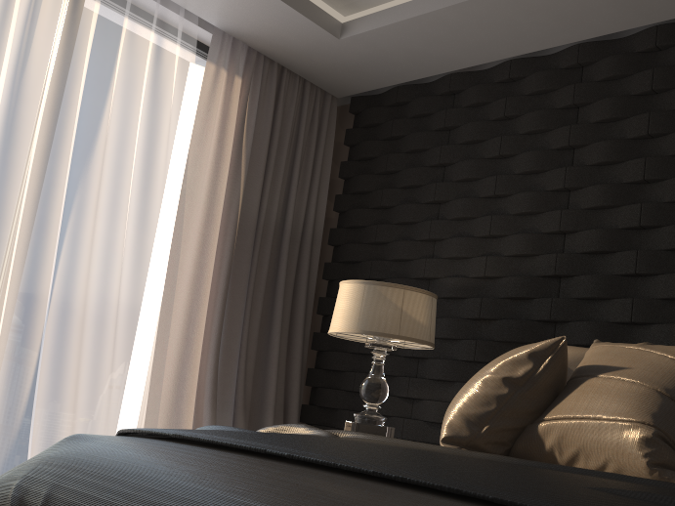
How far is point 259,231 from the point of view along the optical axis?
15.3ft

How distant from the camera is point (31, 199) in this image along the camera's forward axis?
12.5 feet

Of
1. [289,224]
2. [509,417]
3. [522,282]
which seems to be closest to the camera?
[509,417]

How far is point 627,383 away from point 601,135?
176 cm

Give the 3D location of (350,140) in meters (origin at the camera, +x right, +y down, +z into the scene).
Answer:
(0.08, -0.65, 5.00)

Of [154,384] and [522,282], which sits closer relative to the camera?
[522,282]

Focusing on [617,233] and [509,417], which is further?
[617,233]

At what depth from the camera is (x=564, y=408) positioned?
2302mm

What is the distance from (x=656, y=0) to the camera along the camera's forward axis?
11.1ft

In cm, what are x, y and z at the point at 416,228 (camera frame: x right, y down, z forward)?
(41, -13, 444)

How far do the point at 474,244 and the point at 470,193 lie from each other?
28 centimetres

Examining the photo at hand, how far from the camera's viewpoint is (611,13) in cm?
355

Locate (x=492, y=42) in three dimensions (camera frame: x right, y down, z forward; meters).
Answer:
(0.74, -1.01, 4.04)

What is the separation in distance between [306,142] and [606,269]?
6.80 feet

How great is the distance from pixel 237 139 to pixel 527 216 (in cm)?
159

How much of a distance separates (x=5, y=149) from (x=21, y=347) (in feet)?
2.66

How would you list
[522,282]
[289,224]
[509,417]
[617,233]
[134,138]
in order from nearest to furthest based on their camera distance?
[509,417]
[617,233]
[522,282]
[134,138]
[289,224]

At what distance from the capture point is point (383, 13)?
4.11 meters

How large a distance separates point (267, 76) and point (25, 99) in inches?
55.5

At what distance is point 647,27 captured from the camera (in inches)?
146

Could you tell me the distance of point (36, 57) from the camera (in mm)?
3731

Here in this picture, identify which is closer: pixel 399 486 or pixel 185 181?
pixel 399 486

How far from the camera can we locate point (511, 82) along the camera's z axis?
4189mm
